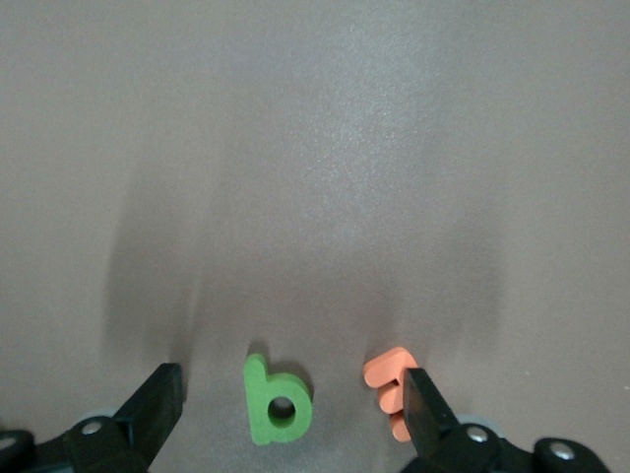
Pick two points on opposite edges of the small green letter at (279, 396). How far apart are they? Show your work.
Physical span: about 2.4 cm
Endpoints: (246, 400), (309, 393)
Span in pixels = sqrt((309 - 246)^2 + (400 - 393)^2) = 63 px
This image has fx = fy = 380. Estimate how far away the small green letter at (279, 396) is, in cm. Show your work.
Distance from the camera = focal length * physical span / span in pixels = 380 * 2.4 / 63 = 14.5 cm
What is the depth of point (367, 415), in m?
0.152
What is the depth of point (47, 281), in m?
0.150
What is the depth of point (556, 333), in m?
0.154
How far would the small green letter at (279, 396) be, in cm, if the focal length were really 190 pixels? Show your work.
Distance from the camera = focal length * physical span / span in pixels = 190 * 2.4 / 63 = 7.2 cm
